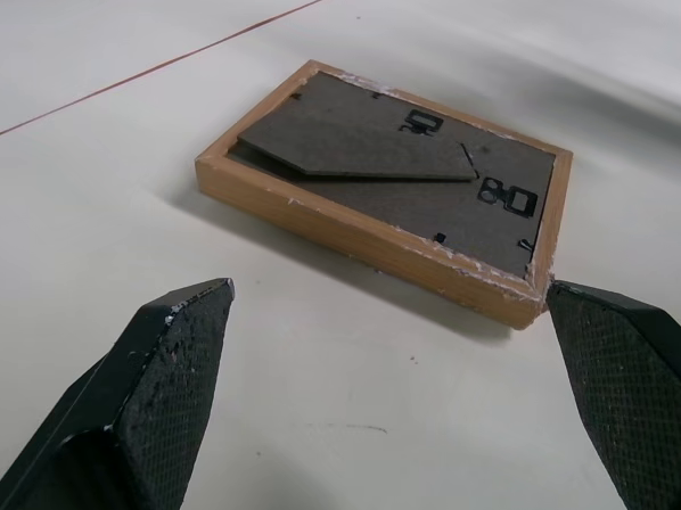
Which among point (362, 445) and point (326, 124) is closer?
point (362, 445)

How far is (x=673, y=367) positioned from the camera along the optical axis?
0.06 m

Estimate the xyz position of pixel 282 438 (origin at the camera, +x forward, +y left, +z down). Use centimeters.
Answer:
(14.1, 1.8, 5.8)

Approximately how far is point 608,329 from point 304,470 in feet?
0.32

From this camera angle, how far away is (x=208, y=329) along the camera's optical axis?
0.285 feet

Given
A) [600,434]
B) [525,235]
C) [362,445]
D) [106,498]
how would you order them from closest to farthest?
1. [106,498]
2. [600,434]
3. [362,445]
4. [525,235]

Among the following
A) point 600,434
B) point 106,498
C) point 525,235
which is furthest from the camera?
point 525,235

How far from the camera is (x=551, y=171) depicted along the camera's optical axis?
234mm

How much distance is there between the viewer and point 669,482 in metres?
0.06

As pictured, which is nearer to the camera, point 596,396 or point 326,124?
point 596,396

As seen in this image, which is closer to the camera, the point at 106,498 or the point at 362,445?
the point at 106,498

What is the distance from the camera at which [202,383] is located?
8.2 cm

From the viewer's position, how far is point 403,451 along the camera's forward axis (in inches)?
5.67

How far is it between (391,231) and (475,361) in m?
0.06

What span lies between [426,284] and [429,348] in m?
0.03

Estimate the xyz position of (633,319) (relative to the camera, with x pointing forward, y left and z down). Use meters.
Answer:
(0.073, -0.048, 0.011)

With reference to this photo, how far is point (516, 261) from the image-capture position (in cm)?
18.6

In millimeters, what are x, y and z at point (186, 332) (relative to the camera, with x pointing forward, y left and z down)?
(76, 26, 13)

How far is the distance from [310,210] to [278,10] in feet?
0.77

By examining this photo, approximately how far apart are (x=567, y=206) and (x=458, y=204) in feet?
0.29

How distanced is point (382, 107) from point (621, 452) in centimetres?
21.2

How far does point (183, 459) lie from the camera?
73 millimetres

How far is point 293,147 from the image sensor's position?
209 millimetres
